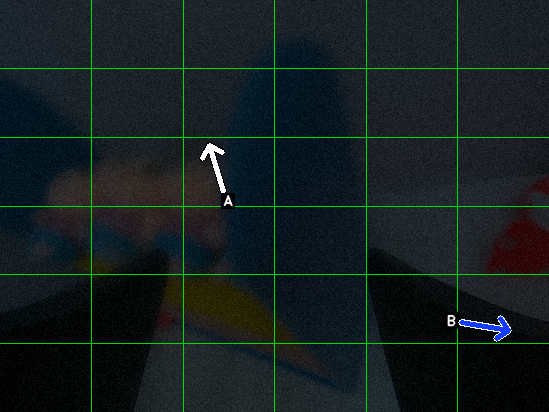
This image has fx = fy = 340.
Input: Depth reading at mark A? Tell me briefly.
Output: The depth of mark A is 0.736 meters.
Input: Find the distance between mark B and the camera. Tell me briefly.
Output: The camera is separated from mark B by 0.064 meters.
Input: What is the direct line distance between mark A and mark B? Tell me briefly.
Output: The distance separating mark A and mark B is roughly 0.716 meters.
